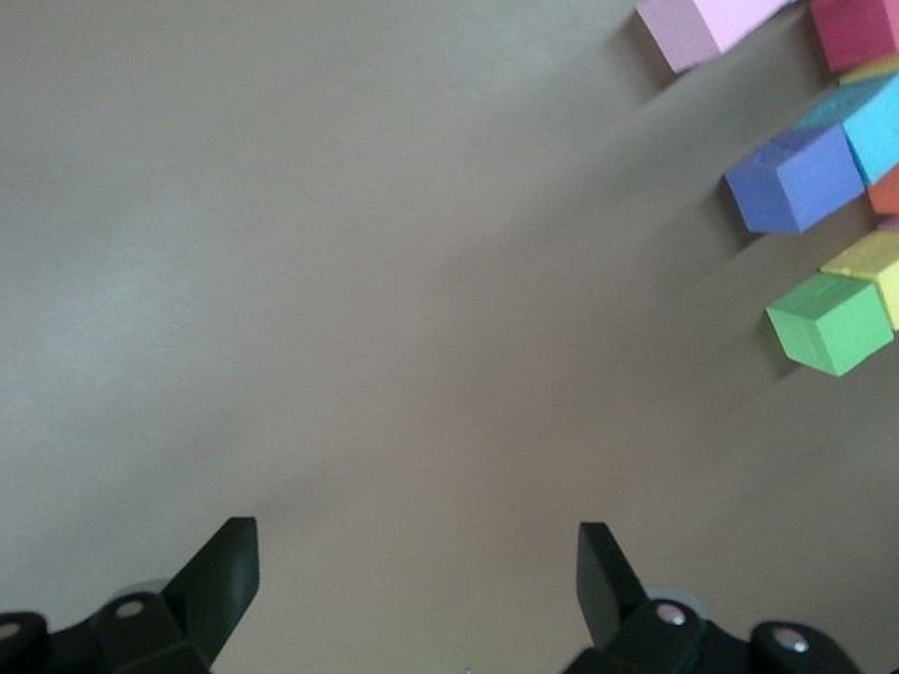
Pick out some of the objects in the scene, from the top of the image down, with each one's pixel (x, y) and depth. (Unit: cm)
1. light blue cube: [867, 111]; 40.9 cm
2. purple-blue cube: [801, 177]; 41.4 cm
3. green cube: [829, 323]; 45.0 cm

